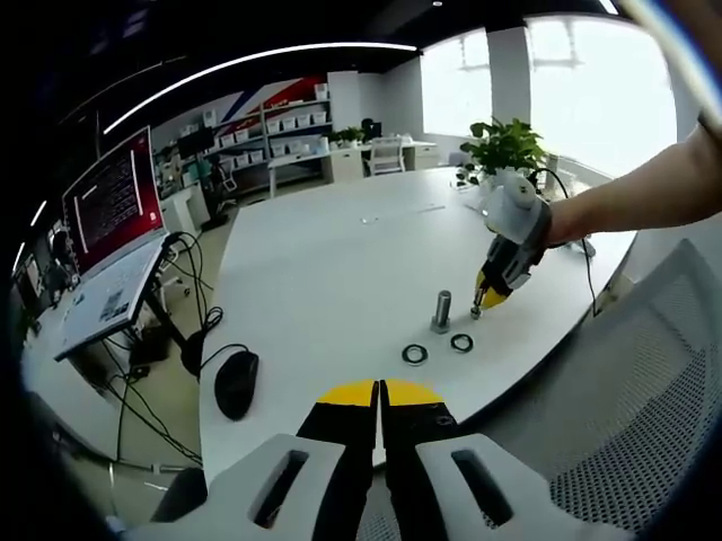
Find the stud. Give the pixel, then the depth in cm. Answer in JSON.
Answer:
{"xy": [442, 310], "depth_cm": 33.3}

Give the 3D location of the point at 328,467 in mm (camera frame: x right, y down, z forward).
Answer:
(-13, 52, 48)

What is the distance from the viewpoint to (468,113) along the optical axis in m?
2.807

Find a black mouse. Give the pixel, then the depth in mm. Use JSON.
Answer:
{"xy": [236, 383], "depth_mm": 259}

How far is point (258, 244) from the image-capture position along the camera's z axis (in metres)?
0.666

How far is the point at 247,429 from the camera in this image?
0.754 ft

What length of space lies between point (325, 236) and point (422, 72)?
463.4cm

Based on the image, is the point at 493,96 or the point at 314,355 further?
the point at 493,96

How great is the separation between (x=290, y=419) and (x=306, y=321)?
0.587 ft

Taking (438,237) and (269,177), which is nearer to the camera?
(438,237)

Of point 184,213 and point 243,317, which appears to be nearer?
point 243,317

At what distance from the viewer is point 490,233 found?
2.000ft

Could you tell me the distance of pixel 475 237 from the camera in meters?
0.599

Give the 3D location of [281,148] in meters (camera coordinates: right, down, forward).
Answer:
(-2.129, -2.831, 4.556)

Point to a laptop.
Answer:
(113, 224)

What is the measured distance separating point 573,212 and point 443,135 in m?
4.125

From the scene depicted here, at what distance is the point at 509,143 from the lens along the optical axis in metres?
0.809

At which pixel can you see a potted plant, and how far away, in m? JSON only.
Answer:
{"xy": [508, 141], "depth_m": 0.812}

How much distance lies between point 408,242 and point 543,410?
1.560 feet

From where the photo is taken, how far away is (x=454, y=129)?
3239 mm

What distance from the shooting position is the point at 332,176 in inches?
121.01
